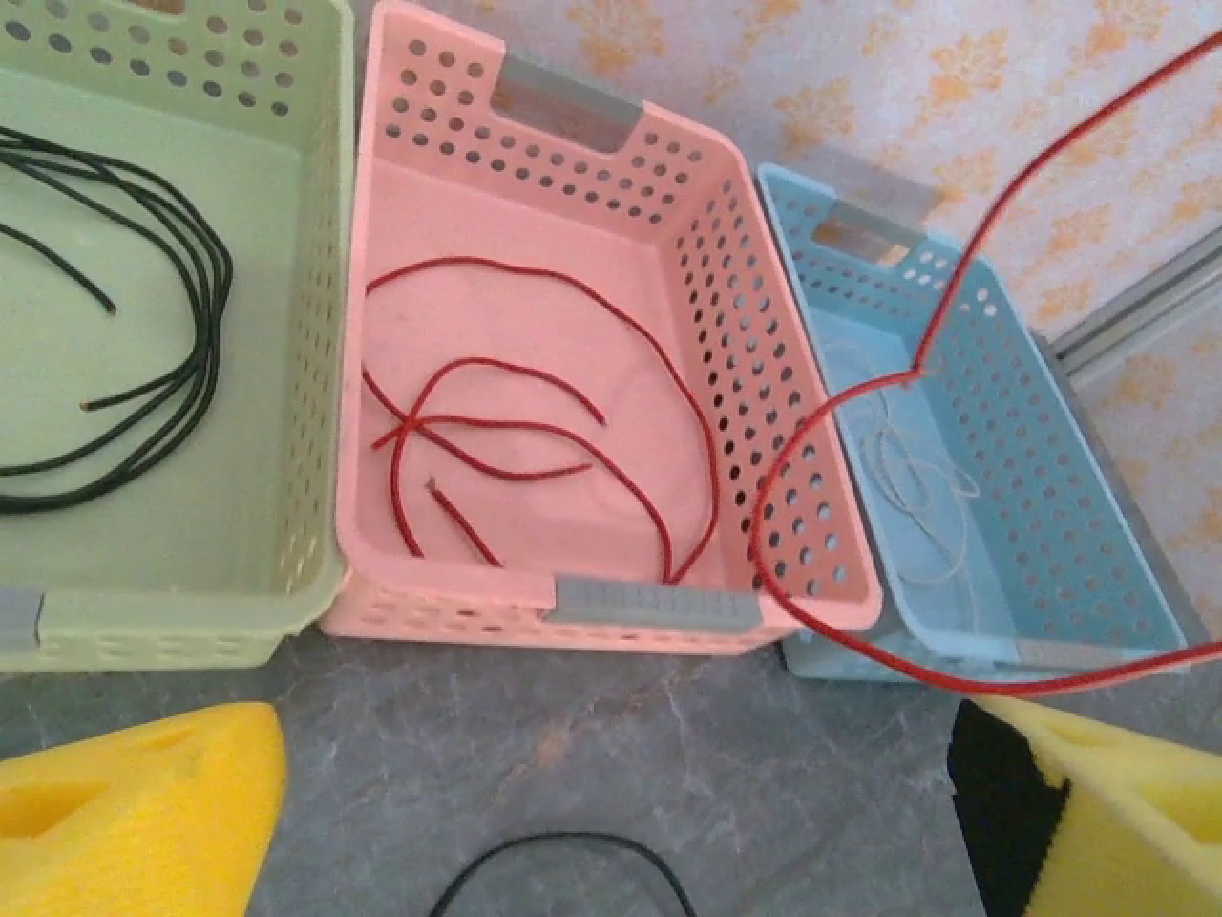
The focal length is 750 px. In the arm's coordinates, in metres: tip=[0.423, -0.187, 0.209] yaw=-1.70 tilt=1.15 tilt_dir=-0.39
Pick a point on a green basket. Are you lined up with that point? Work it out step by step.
Green basket: at (316, 287)
Where the gripper would land if it went straight down: (310, 891)
Offset right in the picture ~ -0.052 m
Offset up in the picture ~ 0.197 m
Picture right, in the arm's axes = (cos(yaw), sin(yaw)) = (cos(-1.70), sin(-1.70)) = (-0.129, -0.992)
Picture up, in the arm's axes = (-sin(yaw), cos(yaw)) = (0.992, -0.129)
Move = offset right * picture right + offset up * picture up = -0.052 * (-0.129, -0.992) + 0.197 * (0.992, -0.129) = (0.202, 0.026) m
Goal = tip + move = (0.423, -0.187) + (0.202, 0.026) = (0.625, -0.161) m
Distance to move = sqrt(0.202**2 + 0.026**2) = 0.204 m
Lined up (within 0.02 m)? 0.204 >= 0.02, so no
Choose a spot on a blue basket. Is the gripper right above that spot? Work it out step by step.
Blue basket: at (1070, 516)
Where the gripper would land if it went straight down: (310, 891)
Offset right in the picture ~ 0.377 m
Offset up in the picture ~ 0.205 m
Picture right, in the arm's axes = (cos(yaw), sin(yaw)) = (cos(-1.70), sin(-1.70)) = (-0.129, -0.992)
Picture up, in the arm's axes = (-sin(yaw), cos(yaw)) = (0.992, -0.129)
Move = offset right * picture right + offset up * picture up = 0.377 * (-0.129, -0.992) + 0.205 * (0.992, -0.129) = (0.155, -0.400) m
Goal = tip + move = (0.423, -0.187) + (0.155, -0.400) = (0.578, -0.587) m
Distance to move = sqrt(0.155**2 + (-0.400)**2) = 0.429 m
Lined up (within 0.02 m)? 0.429 >= 0.02, so no
